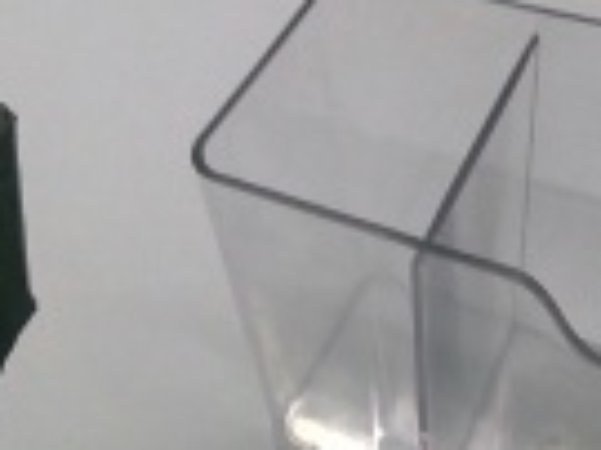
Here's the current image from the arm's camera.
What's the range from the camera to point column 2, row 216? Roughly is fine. 0.09 m.
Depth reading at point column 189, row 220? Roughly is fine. 0.29 m.
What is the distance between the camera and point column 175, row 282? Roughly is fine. 0.28 m.
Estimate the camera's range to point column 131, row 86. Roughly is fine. 0.34 m.
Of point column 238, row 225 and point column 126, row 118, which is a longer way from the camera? Point column 126, row 118.
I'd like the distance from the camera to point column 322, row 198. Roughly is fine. 0.21 m.
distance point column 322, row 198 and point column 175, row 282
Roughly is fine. 0.08 m.
